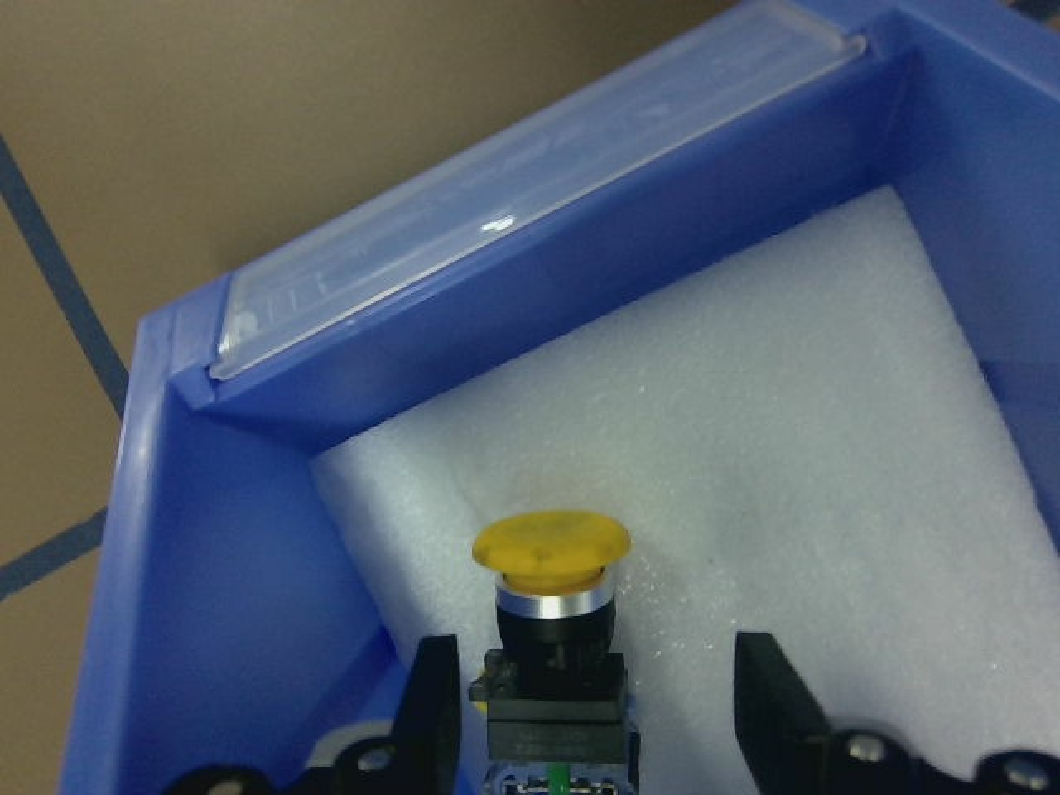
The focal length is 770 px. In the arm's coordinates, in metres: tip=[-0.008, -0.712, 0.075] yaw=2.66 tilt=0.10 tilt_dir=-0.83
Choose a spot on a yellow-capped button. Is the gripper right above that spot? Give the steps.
Yellow-capped button: at (550, 554)
Going straight down, the gripper lands at: (595, 637)
Gap right in the image ≈ -0.010 m
Gap up in the image ≈ 0.019 m
Image right, in the arm's axes = (cos(yaw), sin(yaw)) = (cos(2.66), sin(2.66)) = (-0.886, 0.463)
Image up, in the arm's axes = (-sin(yaw), cos(yaw)) = (-0.463, -0.886)
Move = gap right × image right + gap up × image up = -0.010 × (-0.886, 0.463) + 0.019 × (-0.463, -0.886) = (0.000, -0.021) m
Target = tip + move = (-0.008, -0.712) + (0.000, -0.021) = (-0.008, -0.733) m
Length of the move = √(0.000² + (-0.021)²) = 0.021 m
Lined up (within 0.02 m)? 0.021 ≥ 0.02, so no
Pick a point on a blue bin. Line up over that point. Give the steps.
Blue bin: at (240, 641)
Going straight down, the gripper lands at: (595, 637)
Gap right in the image ≈ -0.077 m
Gap up in the image ≈ 0.004 m
Image right, in the arm's axes = (cos(yaw), sin(yaw)) = (cos(2.66), sin(2.66)) = (-0.886, 0.463)
Image up, in the arm's axes = (-sin(yaw), cos(yaw)) = (-0.463, -0.886)
Move = gap right × image right + gap up × image up = -0.077 × (-0.886, 0.463) + 0.004 × (-0.463, -0.886) = (0.066, -0.039) m
Target = tip + move = (-0.008, -0.712) + (0.066, -0.039) = (0.058, -0.751) m
Length of the move = √(0.066² + (-0.039)²) = 0.077 m
Lined up before the move (within 0.02 m)? 0.077 ≥ 0.02, so no
